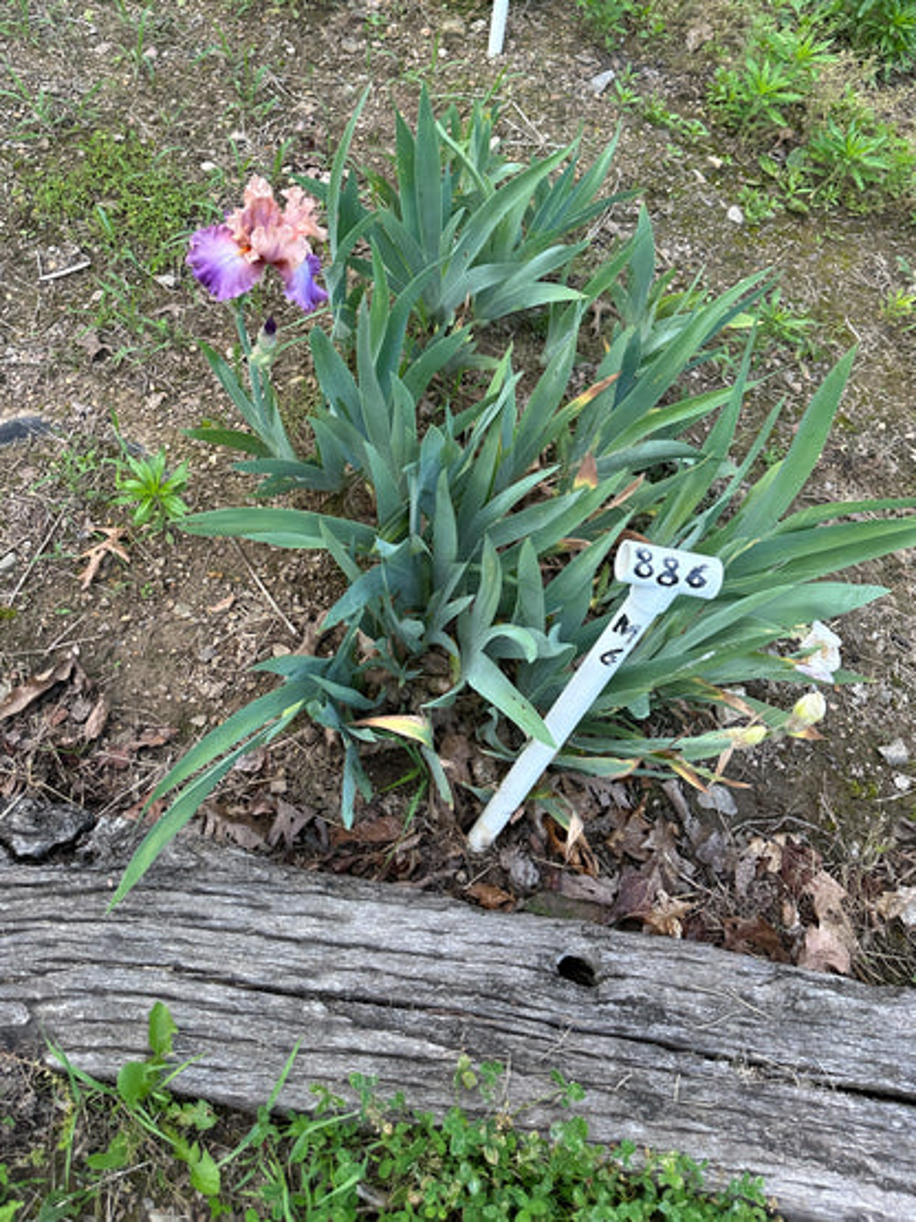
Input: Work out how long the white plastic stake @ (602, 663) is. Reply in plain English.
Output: At its longest, the white plastic stake @ (602, 663) measures roughly 0.249 m.
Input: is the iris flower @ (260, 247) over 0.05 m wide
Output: Yes.
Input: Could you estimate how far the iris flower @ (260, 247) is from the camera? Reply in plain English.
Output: From the viewpoint of this photo, the iris flower @ (260, 247) is 0.878 m away.
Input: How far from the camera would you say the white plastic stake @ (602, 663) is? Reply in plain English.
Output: The white plastic stake @ (602, 663) sits 0.771 m from the camera.
